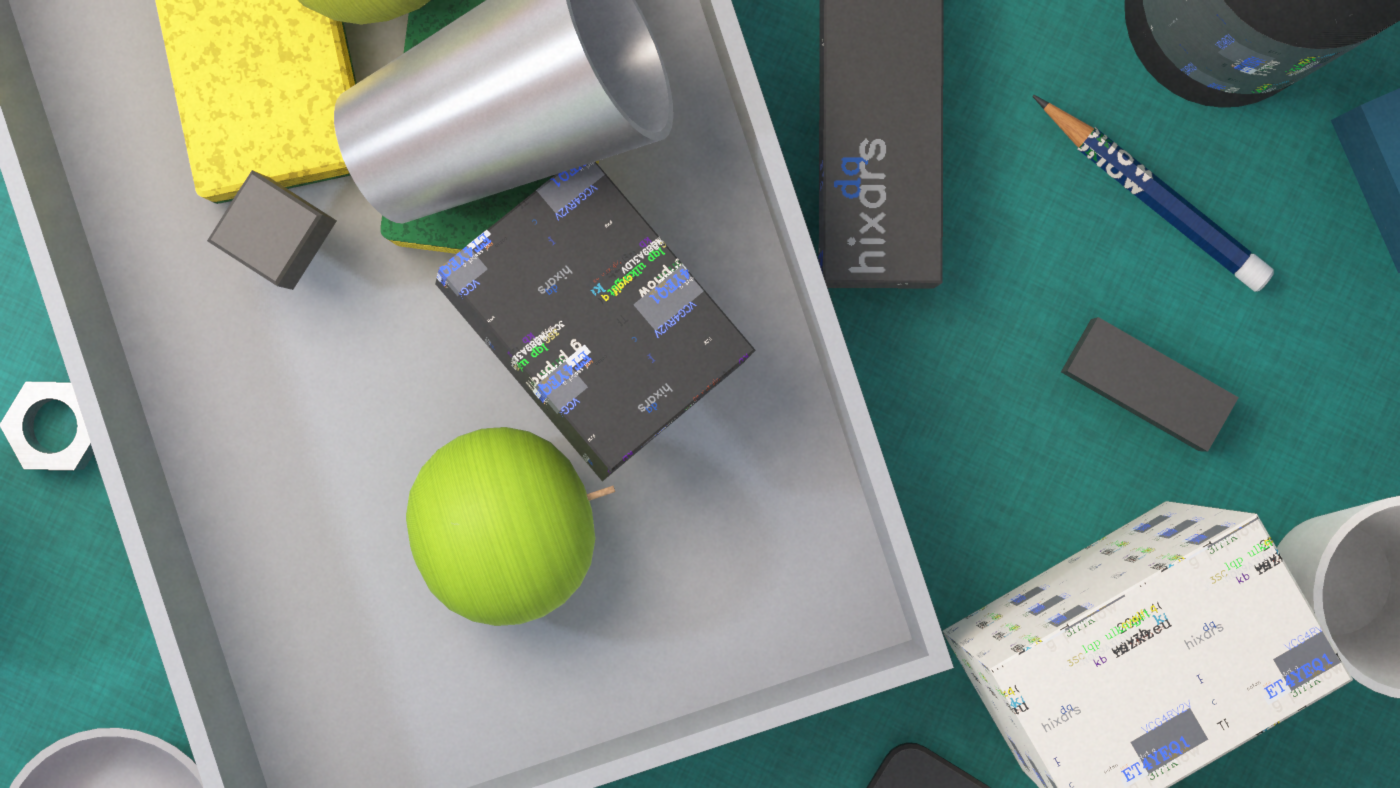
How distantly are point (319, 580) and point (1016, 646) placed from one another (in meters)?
0.283

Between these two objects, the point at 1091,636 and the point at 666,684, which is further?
the point at 666,684

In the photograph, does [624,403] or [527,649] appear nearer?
[624,403]

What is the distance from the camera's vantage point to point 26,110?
0.952 meters

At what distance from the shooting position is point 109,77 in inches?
38.77

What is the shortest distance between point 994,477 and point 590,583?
0.157 metres

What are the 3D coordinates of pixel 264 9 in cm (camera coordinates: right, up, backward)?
(-15.9, 14.0, -95.5)

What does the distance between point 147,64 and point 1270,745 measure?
0.494 m

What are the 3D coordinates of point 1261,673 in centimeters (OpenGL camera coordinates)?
(17.7, -8.8, -82.3)

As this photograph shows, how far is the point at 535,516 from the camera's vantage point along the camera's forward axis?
2.999ft

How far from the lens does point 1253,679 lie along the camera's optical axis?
2.700 ft

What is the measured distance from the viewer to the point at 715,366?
2.995 feet

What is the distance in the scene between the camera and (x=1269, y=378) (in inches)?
38.83

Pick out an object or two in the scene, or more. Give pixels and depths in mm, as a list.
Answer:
- box (1148,652): 823 mm

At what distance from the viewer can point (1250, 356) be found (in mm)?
986

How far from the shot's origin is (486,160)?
0.885m

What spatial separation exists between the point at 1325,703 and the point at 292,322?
1.357 ft

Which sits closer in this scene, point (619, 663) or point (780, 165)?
point (780, 165)
